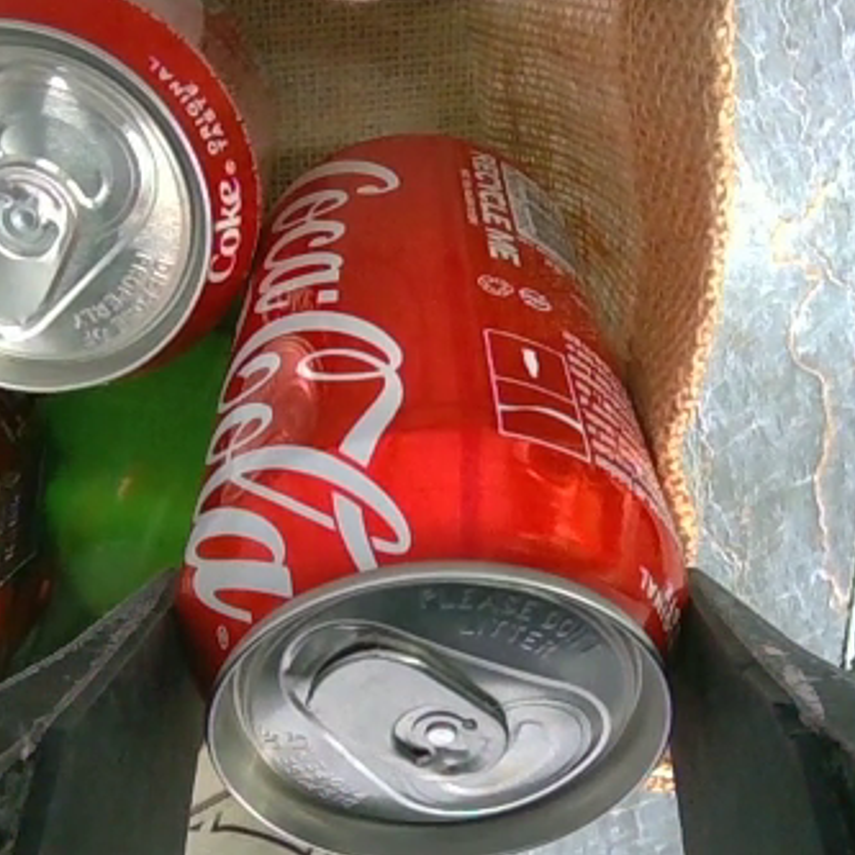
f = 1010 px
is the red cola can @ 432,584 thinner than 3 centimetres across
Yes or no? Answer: No.
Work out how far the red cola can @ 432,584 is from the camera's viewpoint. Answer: Approximately 10.6 centimetres.
